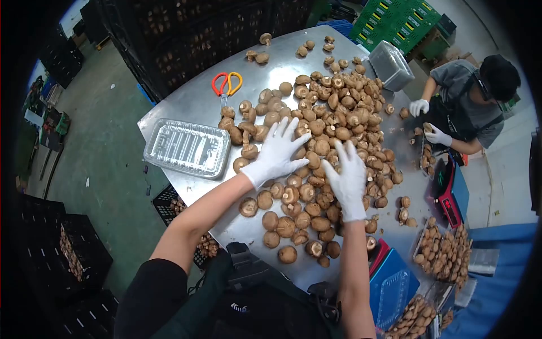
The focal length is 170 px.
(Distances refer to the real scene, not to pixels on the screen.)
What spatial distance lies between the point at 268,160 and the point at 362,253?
29.4 centimetres

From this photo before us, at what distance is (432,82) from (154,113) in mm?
1199

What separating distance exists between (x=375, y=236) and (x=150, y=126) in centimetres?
83.2

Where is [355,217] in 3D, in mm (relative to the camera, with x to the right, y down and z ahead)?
(163, 100, 339)

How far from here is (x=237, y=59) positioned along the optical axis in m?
0.558

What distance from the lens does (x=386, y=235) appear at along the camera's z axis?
501mm

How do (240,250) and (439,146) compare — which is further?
(439,146)

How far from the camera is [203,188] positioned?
1.462 feet

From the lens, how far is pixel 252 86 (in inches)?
21.08

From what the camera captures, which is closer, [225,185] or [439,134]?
[225,185]

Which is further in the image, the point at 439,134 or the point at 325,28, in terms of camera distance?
the point at 325,28

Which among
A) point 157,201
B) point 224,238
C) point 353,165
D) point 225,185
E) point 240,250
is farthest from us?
point 157,201

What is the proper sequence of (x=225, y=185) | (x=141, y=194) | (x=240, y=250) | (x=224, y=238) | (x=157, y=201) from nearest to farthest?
1. (x=240, y=250)
2. (x=225, y=185)
3. (x=224, y=238)
4. (x=157, y=201)
5. (x=141, y=194)

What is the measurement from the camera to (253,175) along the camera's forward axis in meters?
0.361

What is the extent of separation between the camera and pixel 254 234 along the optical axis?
1.441 feet

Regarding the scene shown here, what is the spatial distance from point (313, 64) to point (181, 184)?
650 millimetres

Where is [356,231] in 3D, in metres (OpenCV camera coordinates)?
(0.165, 0.130, 0.327)

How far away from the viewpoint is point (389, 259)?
0.375 metres

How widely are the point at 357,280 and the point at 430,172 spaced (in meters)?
0.661

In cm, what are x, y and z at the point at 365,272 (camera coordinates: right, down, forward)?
(18.4, 21.9, 29.1)

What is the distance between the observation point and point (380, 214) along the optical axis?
0.517 metres

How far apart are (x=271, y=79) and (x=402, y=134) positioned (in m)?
0.642

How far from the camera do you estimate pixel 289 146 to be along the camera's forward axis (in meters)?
0.410
